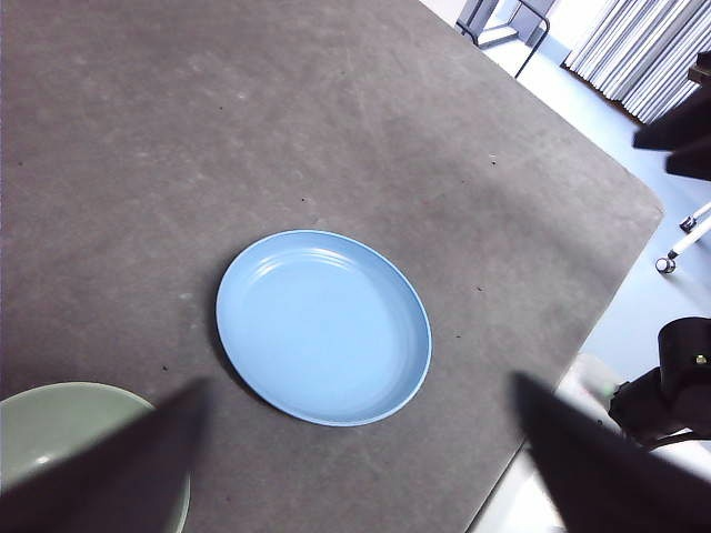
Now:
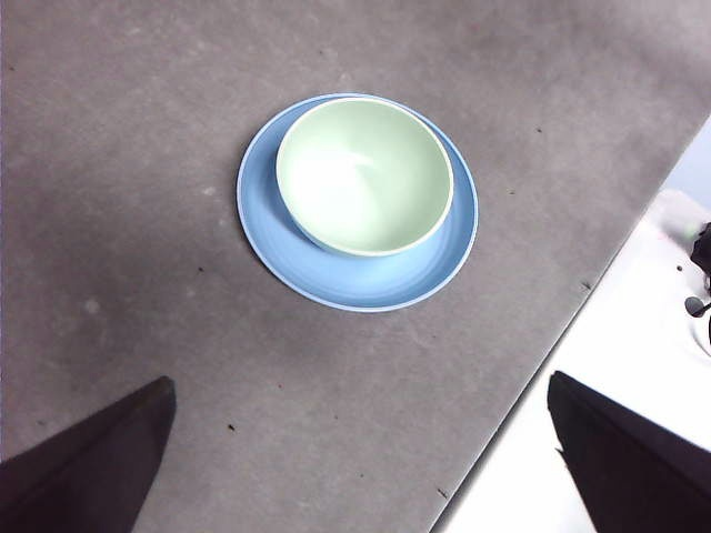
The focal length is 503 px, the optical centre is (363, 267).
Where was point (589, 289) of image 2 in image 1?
[525, 432]
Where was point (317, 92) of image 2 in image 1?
[295, 229]
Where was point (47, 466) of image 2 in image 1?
on the gripper
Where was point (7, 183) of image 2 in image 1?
out of view
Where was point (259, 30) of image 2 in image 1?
[252, 174]
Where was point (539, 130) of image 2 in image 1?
[479, 289]
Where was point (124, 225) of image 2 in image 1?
[97, 316]
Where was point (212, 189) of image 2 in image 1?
[190, 294]
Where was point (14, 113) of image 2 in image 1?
[12, 200]
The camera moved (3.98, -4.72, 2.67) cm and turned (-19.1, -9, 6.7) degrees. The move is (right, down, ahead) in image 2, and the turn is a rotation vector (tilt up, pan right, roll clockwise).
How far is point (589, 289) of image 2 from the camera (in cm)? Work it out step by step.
In image 1: (525, 432)
Lens distortion: small
Corrected for the turn = (525, 432) rotated by (19.1, 9, -6.7) degrees = (617, 239)
Disparity in y = 239 - 289 = -50 px
Pixels from centre = 239 - 267 = -28 px
Depth = (focal length * move down - pixels from centre * move ahead) / disparity = (503 * (-4.72) - (-28) * 2.67) / (-50) = (-2374.16 - (-74.76)) / (-50) = -2299.4 / (-50) = 46.0 cm
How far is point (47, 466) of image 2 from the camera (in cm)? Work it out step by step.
In image 1: it moves with the camera, so can't triangulate
Depth: about 8.2 cm
